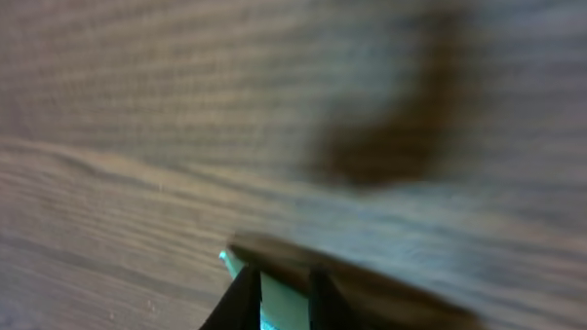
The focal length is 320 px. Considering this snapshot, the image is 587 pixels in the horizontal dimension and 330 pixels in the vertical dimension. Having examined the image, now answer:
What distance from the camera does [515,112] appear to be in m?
0.088

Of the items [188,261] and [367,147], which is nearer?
[367,147]

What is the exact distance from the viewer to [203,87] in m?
0.118

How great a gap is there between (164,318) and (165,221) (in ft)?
0.233

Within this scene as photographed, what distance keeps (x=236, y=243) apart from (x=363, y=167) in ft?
0.224

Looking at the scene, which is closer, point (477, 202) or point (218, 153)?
point (477, 202)

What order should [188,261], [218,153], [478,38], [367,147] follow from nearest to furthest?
[478,38] → [367,147] → [218,153] → [188,261]

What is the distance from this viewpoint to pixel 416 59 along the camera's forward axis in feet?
0.300

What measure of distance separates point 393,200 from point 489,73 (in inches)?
1.88

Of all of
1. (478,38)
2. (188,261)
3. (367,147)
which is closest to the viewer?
(478,38)

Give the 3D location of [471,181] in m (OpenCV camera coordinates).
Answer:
(0.056, 0.005, 0.099)

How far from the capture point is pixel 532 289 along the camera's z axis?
0.104 meters

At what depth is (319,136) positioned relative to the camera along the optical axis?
0.360ft

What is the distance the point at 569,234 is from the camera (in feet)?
0.311

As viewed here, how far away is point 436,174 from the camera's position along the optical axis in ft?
0.333

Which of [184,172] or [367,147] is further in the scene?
[184,172]

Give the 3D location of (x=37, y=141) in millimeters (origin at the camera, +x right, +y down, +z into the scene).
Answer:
(-132, -12, 161)

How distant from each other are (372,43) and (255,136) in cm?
5.1

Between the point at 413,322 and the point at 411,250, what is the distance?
0.113 feet

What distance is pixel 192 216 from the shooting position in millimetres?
144

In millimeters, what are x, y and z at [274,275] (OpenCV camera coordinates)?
(-8, 50, 140)

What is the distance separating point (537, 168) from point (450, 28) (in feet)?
0.157

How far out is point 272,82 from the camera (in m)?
0.108
